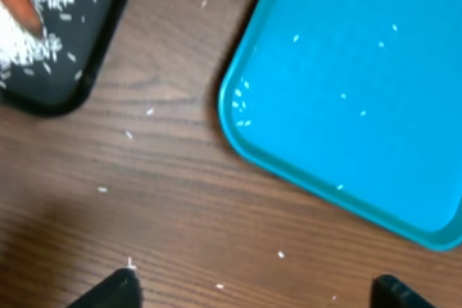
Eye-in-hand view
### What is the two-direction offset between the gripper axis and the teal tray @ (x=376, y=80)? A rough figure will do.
4 inches right; 2 inches down.

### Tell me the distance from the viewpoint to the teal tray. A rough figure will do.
About 15 inches.

